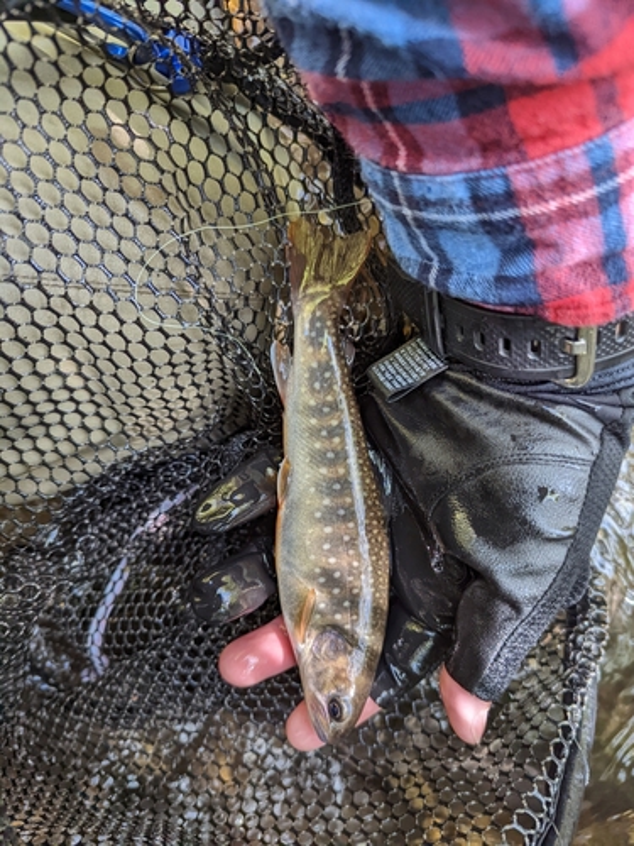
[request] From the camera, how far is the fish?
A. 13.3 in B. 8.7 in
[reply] A
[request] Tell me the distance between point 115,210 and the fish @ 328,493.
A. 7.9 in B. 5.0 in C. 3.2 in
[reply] B
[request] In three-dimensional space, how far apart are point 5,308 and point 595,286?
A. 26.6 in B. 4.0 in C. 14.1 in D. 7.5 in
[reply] D
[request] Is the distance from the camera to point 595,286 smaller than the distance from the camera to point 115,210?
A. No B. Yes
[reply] B
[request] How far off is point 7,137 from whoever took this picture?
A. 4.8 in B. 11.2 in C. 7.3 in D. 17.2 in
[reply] B
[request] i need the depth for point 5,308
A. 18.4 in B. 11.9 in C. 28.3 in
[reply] B
